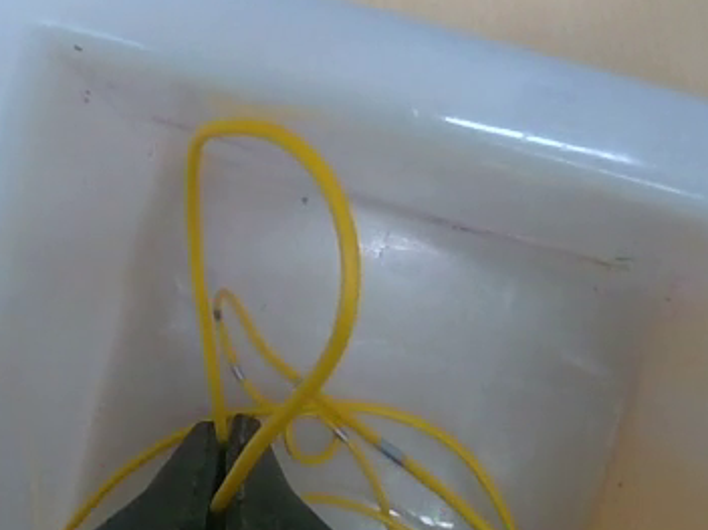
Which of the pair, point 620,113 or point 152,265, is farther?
point 152,265

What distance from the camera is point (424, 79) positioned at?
7.9 cm

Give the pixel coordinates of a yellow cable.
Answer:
(349, 267)

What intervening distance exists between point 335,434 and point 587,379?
50mm

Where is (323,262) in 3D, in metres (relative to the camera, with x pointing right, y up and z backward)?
(-0.006, 0.000, -0.151)

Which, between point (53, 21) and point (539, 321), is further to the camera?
point (539, 321)

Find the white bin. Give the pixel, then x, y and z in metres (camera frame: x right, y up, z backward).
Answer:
(11, 150), at (-0.032, 0.011, -0.073)

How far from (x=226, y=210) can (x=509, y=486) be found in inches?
3.05

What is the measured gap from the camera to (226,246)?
14.8 centimetres

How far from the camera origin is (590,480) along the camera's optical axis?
16.1cm

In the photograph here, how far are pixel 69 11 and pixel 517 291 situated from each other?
0.346 feet

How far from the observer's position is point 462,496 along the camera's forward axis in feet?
0.518

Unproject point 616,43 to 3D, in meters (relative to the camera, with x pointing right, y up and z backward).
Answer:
(0.049, 0.041, -0.161)

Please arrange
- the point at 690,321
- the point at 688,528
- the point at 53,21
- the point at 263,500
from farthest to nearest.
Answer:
1. the point at 690,321
2. the point at 688,528
3. the point at 263,500
4. the point at 53,21

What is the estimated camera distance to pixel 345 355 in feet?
0.504

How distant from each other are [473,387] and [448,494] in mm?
22

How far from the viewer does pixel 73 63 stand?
79 millimetres

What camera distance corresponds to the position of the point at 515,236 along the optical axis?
152 millimetres

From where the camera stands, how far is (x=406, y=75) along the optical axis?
0.078 meters
